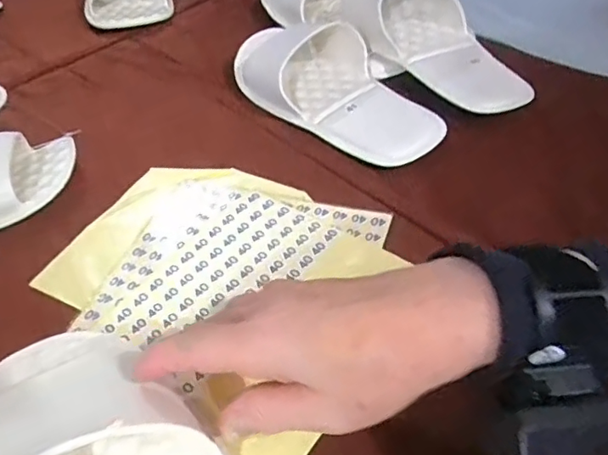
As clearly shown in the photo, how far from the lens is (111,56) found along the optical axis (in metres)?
0.619

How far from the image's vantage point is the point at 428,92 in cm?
49.1

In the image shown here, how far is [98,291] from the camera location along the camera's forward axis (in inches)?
14.49

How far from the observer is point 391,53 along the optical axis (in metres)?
0.518

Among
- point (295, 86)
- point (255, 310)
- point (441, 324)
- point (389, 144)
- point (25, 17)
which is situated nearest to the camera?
point (441, 324)

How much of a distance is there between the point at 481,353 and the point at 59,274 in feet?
0.959

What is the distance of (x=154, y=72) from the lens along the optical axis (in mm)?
584

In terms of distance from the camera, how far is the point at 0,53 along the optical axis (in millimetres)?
661

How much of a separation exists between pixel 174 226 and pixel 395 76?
0.823 ft

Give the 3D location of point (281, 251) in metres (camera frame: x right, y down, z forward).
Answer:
(-0.015, 0.016, 0.375)

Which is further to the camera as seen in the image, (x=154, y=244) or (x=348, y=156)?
(x=348, y=156)

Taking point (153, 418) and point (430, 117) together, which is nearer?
point (153, 418)

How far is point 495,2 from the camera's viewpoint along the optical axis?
845mm

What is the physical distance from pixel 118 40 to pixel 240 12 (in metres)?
0.150

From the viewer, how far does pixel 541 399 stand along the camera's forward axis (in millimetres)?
228

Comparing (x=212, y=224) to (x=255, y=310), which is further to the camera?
(x=212, y=224)

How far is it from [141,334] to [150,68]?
1.162ft

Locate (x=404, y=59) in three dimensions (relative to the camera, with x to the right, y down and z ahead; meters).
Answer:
(0.091, -0.152, 0.504)

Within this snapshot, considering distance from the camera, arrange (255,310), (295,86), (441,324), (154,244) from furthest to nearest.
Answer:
(295,86), (154,244), (255,310), (441,324)

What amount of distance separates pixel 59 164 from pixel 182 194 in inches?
4.36

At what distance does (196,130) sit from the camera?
496mm

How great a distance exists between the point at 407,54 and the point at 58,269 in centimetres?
34.8

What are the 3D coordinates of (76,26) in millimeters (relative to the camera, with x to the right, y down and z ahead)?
(-279, -246, 678)
